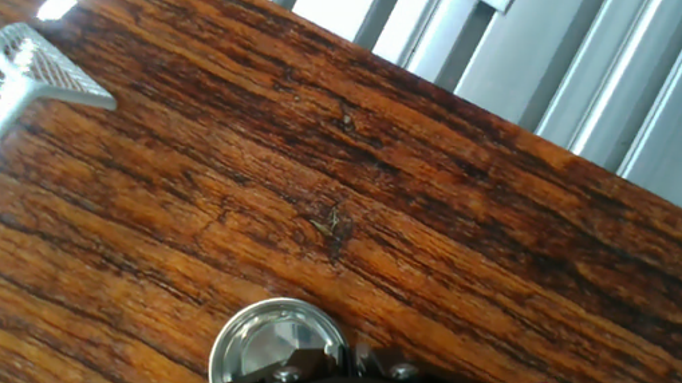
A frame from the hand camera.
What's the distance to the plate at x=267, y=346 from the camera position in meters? It's 0.270 metres away.
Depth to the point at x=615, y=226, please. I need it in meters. I'd estimate 0.266 metres.
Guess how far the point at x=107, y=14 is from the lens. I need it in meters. The camera is 0.284 metres from the point at x=107, y=14.
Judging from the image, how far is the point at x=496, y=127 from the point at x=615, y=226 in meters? Around 0.068 metres.
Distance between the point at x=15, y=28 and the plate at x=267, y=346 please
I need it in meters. About 0.173 metres, straight-line.
